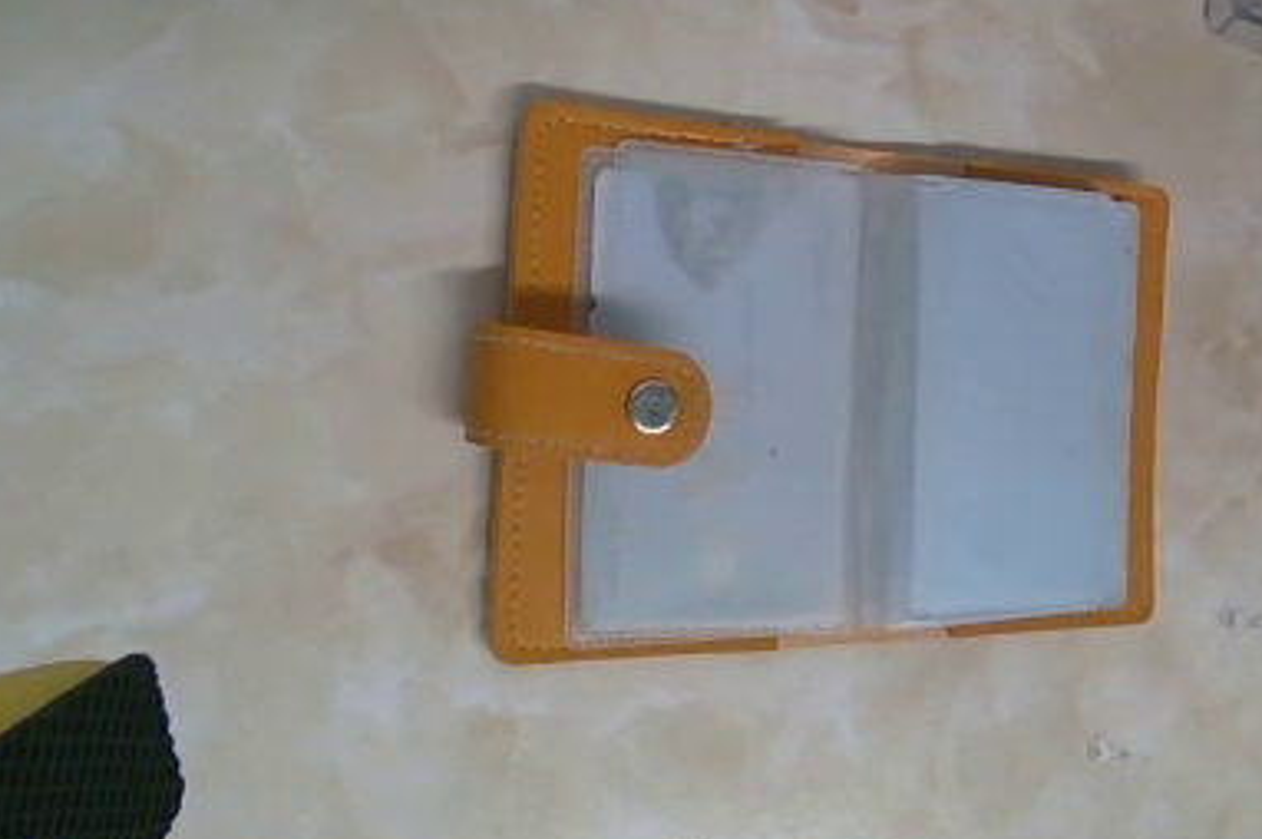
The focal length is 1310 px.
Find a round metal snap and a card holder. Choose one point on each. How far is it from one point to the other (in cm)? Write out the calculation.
Round metal snap: pixel (655, 404), depth ≈ 23.4 cm
Card holder: pixel (896, 351), depth ≈ 27.0 cm
Gap across the image ≈ 4.7 cm
Depth gap = 27.0 - 23.4 = 3.6 cm
Straight-line distance = √(gap across the image² + depth gap²) = √(4.7² + 3.6²) = 5.9 cm
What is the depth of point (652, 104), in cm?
26.0
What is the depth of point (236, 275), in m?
0.221
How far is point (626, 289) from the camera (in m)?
0.247
